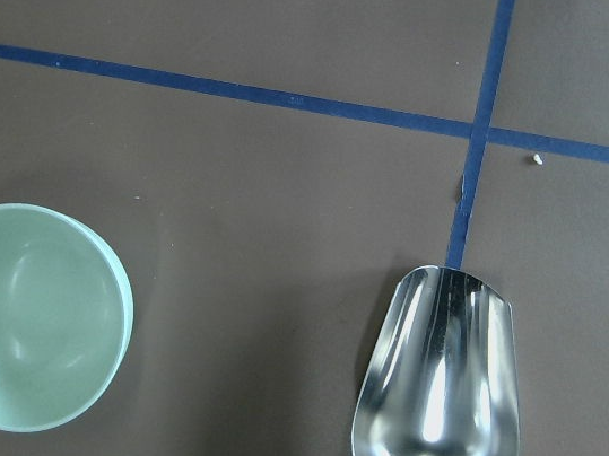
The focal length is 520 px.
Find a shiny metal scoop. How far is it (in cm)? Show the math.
Pixel: (437, 414)
Edges: (367, 371), (515, 371)
Apparent size = 515 - 367 = 148 px
True size ~ 9.1 cm
Depth = focal length * true size / apparent size = 520 * 9.1 / 148 = 32.0 cm
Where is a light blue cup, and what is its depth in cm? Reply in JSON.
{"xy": [28, 299], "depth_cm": 35.7}
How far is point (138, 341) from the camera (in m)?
0.36
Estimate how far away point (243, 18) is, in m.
0.35
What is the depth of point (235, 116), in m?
0.35
